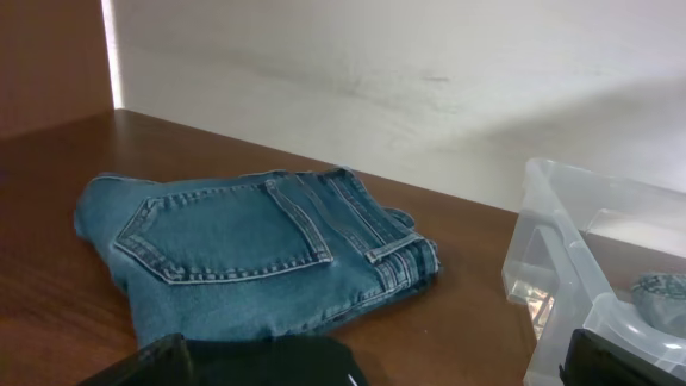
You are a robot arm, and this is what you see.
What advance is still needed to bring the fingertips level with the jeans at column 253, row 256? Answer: About 7.6 inches.
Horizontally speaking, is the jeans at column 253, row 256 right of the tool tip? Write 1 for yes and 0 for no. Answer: 0
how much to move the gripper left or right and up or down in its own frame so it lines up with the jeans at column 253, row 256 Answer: 4.1 inches to the left, 3.7 inches down.
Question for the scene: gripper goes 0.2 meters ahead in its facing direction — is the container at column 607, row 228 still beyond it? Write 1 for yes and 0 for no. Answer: 1
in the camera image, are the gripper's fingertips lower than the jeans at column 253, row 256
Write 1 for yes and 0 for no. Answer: 1.
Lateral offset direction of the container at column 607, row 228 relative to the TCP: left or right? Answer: Right.
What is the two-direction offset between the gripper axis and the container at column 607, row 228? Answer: 9.8 inches to the right, 5.0 inches down.
